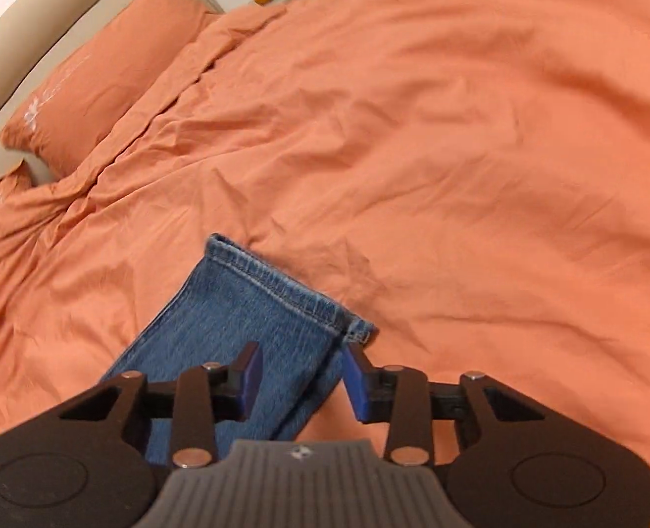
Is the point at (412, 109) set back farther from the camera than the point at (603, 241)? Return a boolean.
true

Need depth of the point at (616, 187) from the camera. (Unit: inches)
6.2

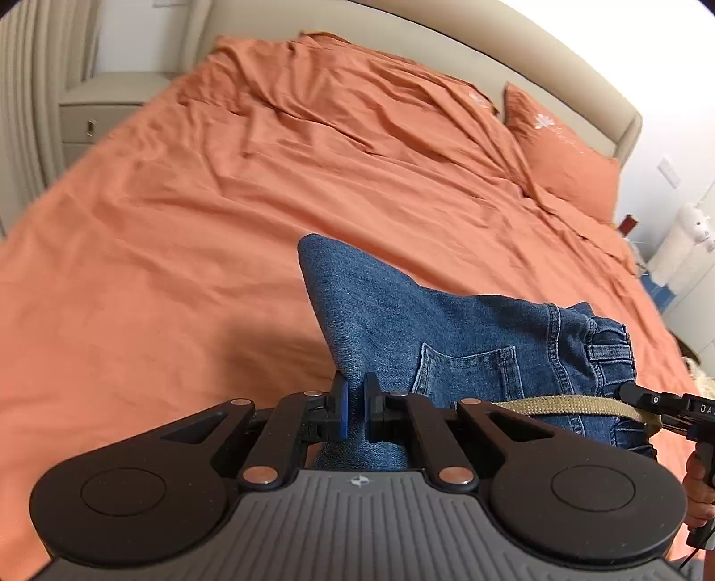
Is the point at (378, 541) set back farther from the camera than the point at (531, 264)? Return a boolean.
false

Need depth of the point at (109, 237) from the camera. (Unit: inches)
12.1

